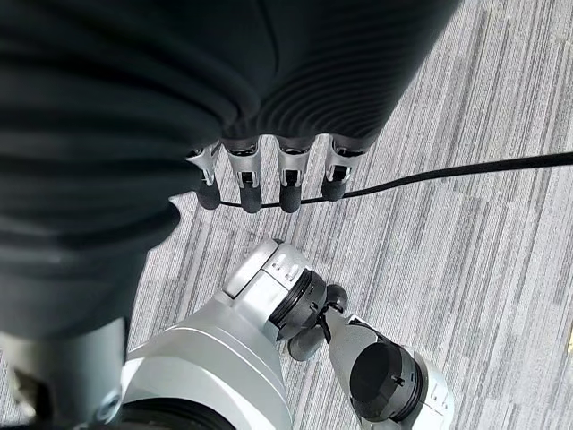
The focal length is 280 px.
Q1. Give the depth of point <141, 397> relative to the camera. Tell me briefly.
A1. Around 16.4 centimeters.

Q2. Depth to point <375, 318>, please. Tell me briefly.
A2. It's roughly 67.3 centimeters from the lens.

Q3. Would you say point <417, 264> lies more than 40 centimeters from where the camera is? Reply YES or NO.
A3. YES

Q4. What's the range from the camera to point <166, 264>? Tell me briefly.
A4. Approximately 63.0 centimeters.

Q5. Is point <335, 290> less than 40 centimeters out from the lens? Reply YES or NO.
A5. NO

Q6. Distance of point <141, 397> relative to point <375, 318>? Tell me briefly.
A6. Looks like 61.3 centimeters.

